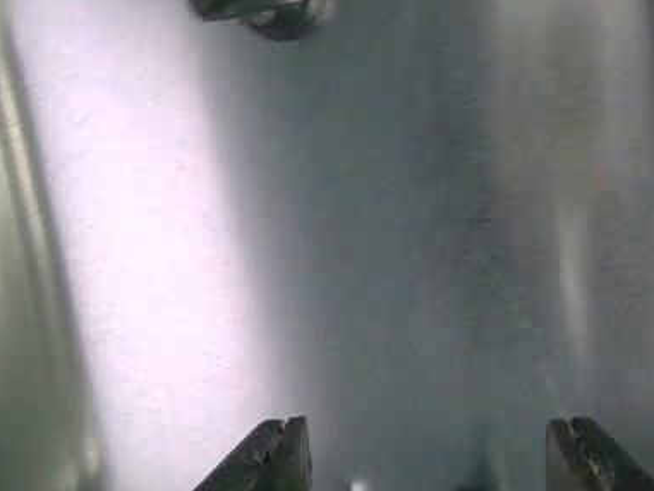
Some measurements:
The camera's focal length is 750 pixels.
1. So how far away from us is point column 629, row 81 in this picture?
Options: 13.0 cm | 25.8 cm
13.0 cm
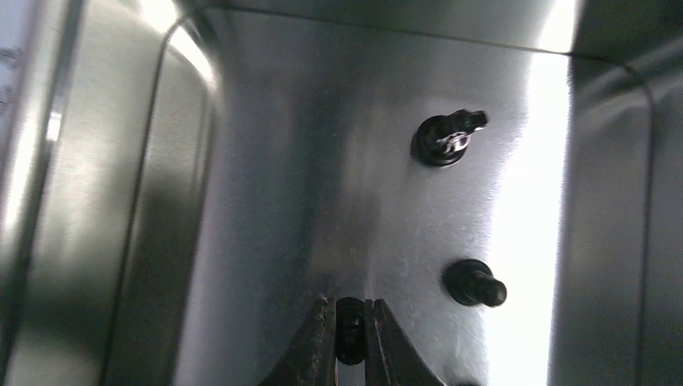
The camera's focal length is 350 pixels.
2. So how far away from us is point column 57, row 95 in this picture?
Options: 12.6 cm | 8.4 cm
8.4 cm
